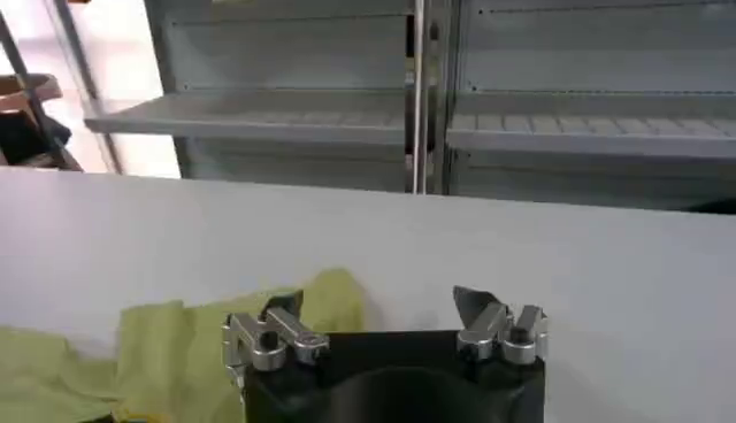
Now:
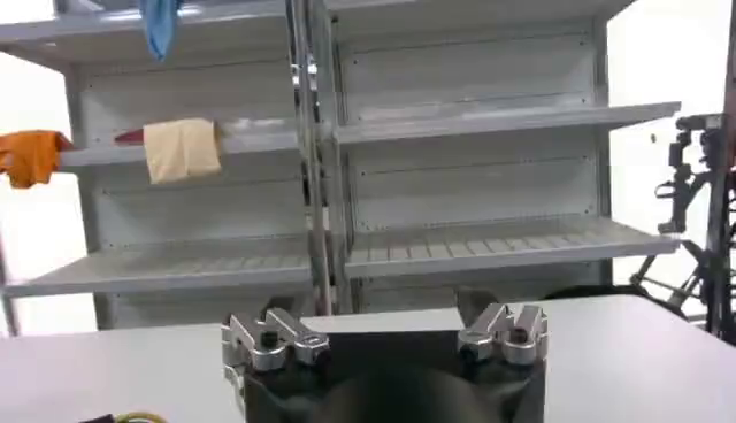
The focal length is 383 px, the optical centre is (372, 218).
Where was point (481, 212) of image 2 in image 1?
[637, 78]
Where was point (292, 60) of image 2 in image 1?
out of view
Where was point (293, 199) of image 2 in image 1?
[392, 44]
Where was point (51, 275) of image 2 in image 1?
[128, 112]
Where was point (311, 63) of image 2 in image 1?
out of view
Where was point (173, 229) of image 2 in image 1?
[249, 72]
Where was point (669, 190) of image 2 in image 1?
out of view
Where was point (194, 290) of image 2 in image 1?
[272, 144]
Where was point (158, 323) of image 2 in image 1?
[237, 175]
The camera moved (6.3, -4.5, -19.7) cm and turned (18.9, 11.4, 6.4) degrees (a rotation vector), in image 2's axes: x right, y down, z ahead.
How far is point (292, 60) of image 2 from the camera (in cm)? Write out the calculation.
In image 1: out of view, so can't triangulate
Estimated depth ≈ 86.7 cm
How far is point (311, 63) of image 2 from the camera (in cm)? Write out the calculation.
In image 1: out of view, so can't triangulate
Estimated depth ≈ 86.5 cm
